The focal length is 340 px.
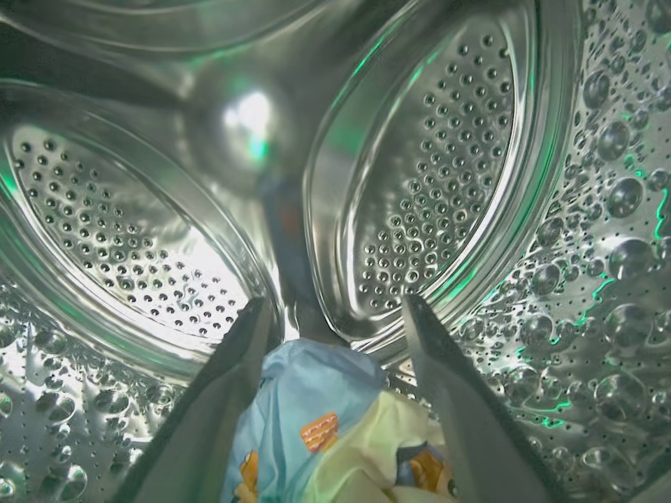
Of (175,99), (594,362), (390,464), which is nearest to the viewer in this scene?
(390,464)

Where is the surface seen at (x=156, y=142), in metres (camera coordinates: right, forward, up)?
(-0.147, 0.281, 0.090)

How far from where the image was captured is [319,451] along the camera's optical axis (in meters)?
0.139

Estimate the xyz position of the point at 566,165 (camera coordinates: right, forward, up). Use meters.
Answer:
(0.170, 0.254, 0.063)

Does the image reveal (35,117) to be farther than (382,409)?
Yes

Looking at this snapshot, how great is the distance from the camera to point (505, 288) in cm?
27.8

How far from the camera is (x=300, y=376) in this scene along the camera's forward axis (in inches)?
6.50

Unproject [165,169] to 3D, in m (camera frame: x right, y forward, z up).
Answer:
(-0.142, 0.286, 0.069)

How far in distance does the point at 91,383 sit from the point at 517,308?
1.145ft

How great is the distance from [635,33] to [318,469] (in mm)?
282

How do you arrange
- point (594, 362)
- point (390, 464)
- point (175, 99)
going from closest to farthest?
point (390, 464) < point (594, 362) < point (175, 99)

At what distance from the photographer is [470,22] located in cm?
25.1

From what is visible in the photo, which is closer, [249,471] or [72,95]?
[249,471]

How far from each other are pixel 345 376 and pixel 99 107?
0.285m

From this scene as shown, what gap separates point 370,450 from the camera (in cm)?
13.6

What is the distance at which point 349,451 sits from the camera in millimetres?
135

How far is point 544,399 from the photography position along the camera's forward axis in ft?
0.685

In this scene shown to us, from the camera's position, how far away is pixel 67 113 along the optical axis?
273 millimetres

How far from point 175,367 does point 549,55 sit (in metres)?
0.410

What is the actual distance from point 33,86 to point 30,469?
0.283 meters

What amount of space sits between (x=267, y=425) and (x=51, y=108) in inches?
11.97

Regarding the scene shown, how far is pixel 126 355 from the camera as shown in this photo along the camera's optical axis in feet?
1.020

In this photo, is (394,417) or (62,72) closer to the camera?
(394,417)
